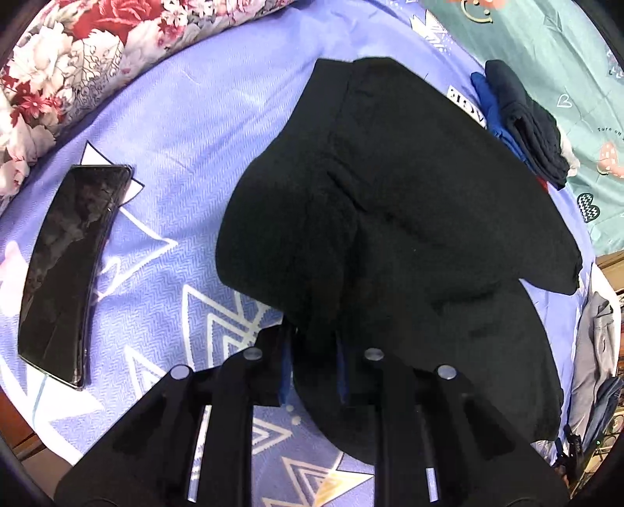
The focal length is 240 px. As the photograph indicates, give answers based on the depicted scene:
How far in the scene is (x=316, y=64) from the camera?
19.1 cm

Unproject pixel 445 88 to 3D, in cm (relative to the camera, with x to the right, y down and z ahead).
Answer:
(19.6, -23.3, 25.2)

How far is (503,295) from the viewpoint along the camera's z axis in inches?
6.27

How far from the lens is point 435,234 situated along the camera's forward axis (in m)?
0.16

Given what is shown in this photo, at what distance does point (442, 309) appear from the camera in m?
0.14

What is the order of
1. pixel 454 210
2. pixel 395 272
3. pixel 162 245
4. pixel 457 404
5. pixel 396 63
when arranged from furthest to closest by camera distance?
pixel 396 63 > pixel 454 210 > pixel 395 272 > pixel 162 245 > pixel 457 404

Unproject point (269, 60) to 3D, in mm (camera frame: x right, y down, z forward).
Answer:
(-43, -192, 188)

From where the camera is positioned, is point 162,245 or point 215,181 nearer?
point 162,245

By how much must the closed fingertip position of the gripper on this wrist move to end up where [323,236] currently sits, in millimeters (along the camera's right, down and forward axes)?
(7, -42, 5)

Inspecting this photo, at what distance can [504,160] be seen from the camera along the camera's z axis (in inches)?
7.92

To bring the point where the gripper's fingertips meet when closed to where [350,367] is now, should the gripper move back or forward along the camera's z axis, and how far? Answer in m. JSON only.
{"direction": "back", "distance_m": 0.056}

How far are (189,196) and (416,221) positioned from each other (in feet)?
0.51

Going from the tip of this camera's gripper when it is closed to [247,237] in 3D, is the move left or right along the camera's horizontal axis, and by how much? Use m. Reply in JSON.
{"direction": "left", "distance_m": 0.034}

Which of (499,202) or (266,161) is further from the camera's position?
(499,202)

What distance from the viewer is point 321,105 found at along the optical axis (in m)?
0.17

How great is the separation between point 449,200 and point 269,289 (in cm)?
15.5

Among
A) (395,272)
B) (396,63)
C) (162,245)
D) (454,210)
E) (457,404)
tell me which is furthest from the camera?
(396,63)

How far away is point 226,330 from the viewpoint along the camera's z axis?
0.410 ft

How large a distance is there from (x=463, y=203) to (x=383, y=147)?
8.5cm

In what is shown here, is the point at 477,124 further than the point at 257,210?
Yes

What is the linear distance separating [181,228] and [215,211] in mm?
24

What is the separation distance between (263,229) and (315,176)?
51 millimetres

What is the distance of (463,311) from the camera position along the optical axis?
14.7cm

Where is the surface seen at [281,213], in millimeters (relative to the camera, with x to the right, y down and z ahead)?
(-17, -19, 133)

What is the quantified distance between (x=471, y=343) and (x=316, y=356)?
119mm

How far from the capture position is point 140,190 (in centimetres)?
13.3

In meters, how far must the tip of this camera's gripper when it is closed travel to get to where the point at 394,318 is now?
0.05
